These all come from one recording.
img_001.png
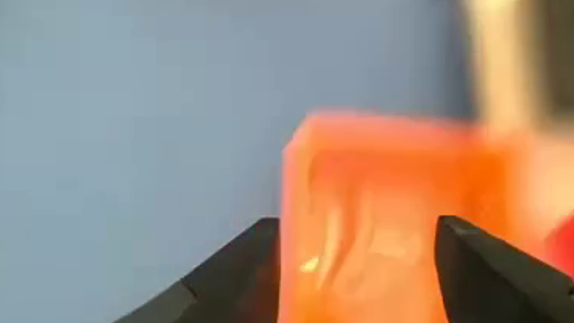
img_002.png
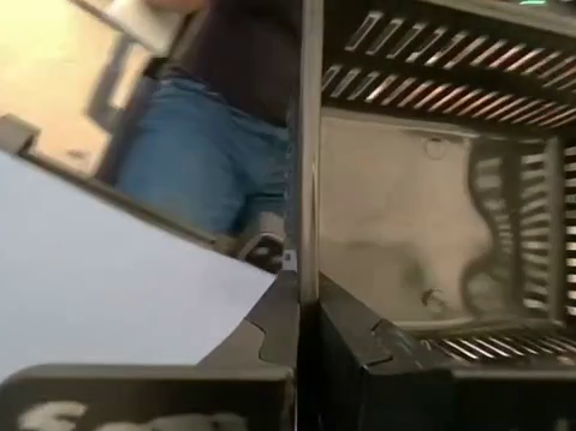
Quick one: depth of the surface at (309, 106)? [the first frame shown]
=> roughly 29.2 cm
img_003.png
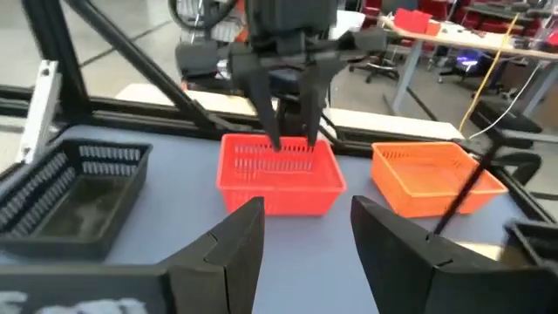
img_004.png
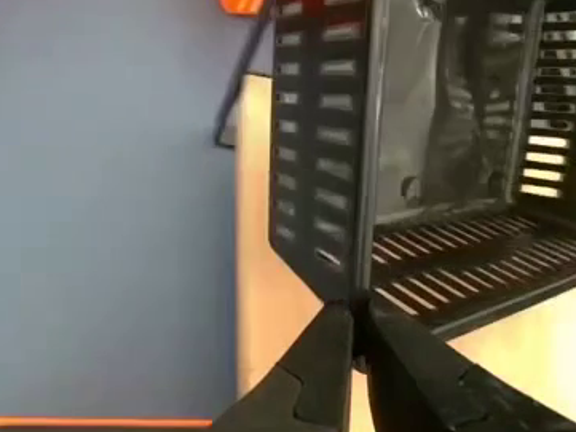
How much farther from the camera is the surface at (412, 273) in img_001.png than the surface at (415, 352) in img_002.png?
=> 20.7 cm
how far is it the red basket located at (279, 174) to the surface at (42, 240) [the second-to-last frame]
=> roughly 27.3 cm
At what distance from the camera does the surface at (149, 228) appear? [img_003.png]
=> roughly 31.4 cm
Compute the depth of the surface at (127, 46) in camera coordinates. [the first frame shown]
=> roughly 28.9 cm
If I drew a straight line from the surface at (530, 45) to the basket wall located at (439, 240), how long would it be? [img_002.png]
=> roughly 9.8 cm
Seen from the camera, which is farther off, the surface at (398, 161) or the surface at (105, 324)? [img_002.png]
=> the surface at (105, 324)
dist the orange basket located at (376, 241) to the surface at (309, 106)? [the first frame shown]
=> roughly 8.5 cm
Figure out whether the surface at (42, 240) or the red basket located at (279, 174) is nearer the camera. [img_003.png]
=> the surface at (42, 240)
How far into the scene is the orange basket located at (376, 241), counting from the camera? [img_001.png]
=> roughly 27.1 cm
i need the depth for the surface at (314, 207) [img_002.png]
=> roughly 9.8 cm
